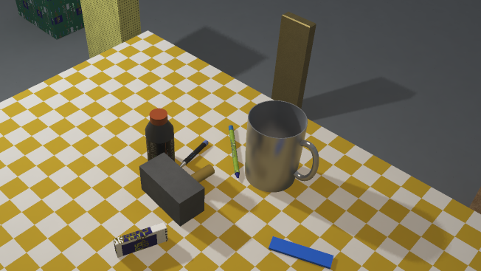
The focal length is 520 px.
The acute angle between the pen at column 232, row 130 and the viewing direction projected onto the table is 9 deg.
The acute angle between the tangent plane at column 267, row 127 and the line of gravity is 1 deg.
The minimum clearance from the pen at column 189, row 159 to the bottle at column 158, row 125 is 1.3 centimetres.
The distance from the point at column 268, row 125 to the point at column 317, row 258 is 24.2 centimetres.
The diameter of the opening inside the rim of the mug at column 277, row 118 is 9.2 centimetres.
